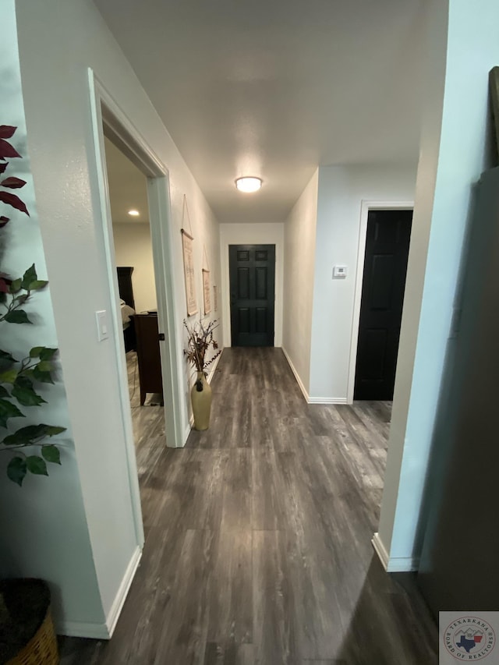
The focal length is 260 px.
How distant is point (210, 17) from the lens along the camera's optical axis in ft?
3.36

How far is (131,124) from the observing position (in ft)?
4.03

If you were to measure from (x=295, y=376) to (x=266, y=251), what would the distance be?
2.46 meters

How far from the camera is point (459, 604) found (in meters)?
0.92

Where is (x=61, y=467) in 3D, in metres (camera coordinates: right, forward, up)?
(-0.60, 0.83, -0.43)

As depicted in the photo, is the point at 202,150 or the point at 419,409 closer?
the point at 419,409

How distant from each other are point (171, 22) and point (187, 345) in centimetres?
182

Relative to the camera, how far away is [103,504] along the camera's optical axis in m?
0.98

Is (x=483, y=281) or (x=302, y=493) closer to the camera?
(x=483, y=281)

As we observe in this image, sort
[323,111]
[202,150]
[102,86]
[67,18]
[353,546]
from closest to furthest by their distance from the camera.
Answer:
[67,18] < [102,86] < [353,546] < [323,111] < [202,150]

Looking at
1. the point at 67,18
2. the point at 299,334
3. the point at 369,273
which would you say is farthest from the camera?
the point at 299,334

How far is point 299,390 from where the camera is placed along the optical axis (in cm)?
316

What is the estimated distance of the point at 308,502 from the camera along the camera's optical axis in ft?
5.24

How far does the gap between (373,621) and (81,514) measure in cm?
121

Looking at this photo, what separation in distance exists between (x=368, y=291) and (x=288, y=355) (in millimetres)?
1908

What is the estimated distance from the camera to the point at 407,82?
1.35 meters

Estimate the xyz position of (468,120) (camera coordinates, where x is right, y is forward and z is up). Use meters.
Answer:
(0.75, 0.88, 0.72)

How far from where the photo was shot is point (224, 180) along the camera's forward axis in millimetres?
2703

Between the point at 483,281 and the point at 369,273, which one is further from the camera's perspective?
the point at 369,273

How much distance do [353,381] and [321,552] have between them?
1.77 metres

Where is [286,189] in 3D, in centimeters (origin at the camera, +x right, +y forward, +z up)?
(43, 302, 166)

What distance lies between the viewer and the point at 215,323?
13.7ft

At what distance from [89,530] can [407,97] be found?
253 cm
